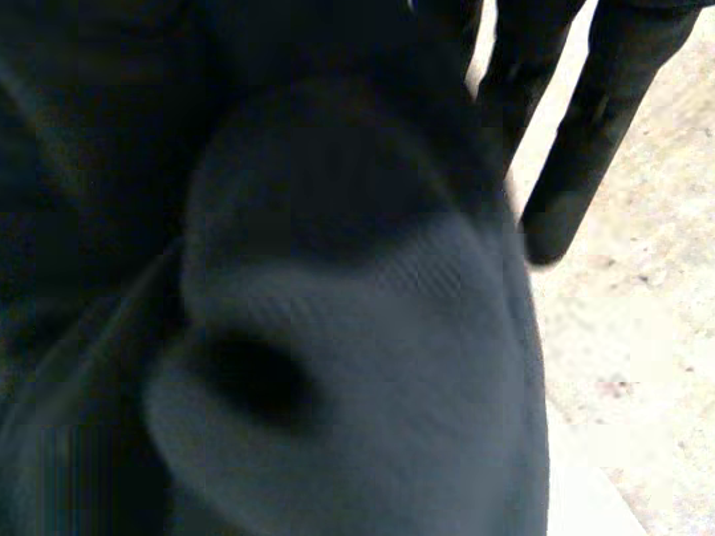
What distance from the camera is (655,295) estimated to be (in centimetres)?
56.0

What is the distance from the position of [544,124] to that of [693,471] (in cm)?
42.1

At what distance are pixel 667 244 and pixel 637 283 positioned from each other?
2.07 inches

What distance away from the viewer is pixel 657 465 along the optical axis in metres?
0.537

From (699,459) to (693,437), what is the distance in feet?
0.074

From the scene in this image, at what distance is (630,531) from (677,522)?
0.268ft

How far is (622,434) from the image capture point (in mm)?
555

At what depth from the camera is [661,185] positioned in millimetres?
573

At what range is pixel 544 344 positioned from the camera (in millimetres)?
606

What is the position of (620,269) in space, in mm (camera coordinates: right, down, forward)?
(297, 2, 581)

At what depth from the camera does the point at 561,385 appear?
1.940 feet

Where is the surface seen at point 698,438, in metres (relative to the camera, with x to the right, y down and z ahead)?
(0.352, 0.176, 0.524)

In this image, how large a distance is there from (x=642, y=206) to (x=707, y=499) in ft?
1.026

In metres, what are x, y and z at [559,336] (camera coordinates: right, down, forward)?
(0.235, 0.080, 0.601)

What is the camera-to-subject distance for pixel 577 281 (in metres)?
0.600

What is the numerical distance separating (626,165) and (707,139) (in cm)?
8.3

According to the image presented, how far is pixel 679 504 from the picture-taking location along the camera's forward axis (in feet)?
1.716

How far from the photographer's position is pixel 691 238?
1.811 feet
